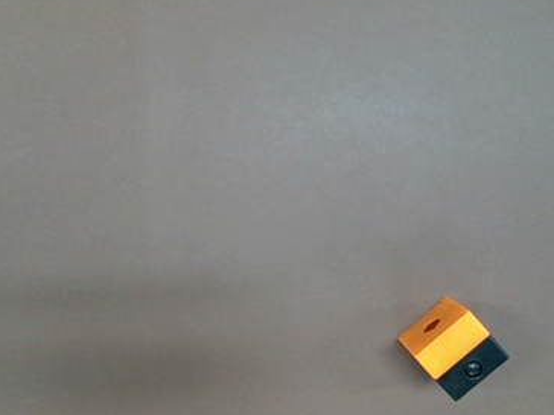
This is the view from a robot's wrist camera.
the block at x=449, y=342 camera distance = 578 mm
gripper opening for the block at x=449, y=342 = 87 mm
